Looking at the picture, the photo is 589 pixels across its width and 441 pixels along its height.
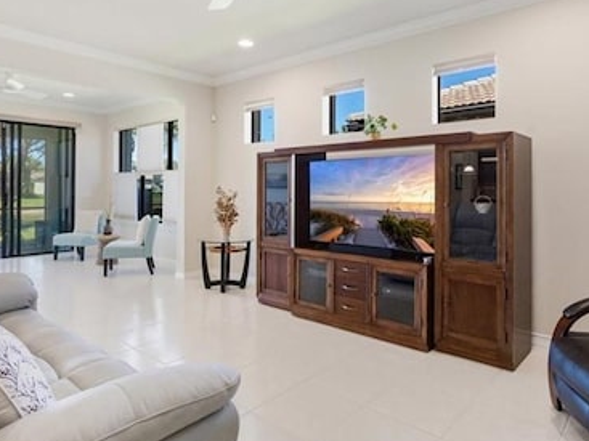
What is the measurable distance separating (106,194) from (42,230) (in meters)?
1.23

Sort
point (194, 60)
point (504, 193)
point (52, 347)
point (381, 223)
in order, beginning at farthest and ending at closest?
1. point (194, 60)
2. point (381, 223)
3. point (504, 193)
4. point (52, 347)

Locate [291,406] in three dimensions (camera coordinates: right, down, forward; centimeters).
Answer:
(-1, 105, 246)

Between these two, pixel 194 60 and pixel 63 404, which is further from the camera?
pixel 194 60

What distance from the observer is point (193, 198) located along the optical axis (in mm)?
5796

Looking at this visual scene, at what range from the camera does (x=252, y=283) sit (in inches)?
215

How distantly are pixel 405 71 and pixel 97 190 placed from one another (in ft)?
21.7

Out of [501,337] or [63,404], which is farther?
[501,337]

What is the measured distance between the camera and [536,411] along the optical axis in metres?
2.34

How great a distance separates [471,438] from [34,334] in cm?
226

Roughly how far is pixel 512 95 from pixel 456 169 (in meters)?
0.82

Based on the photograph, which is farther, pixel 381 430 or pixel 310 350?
pixel 310 350

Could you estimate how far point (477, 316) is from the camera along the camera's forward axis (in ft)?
9.82

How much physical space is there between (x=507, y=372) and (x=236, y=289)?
3.26 meters

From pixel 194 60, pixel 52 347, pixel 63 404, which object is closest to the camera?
pixel 63 404

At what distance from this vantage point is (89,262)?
708 centimetres

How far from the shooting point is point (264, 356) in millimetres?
3167

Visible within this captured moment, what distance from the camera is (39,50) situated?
14.1ft

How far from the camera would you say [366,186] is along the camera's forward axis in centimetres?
376

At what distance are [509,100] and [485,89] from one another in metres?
0.28

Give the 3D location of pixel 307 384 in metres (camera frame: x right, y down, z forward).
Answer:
(0.09, 1.03, 2.74)

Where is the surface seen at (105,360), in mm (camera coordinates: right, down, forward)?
(-853, 624, 1983)

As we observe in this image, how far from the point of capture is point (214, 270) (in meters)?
5.80
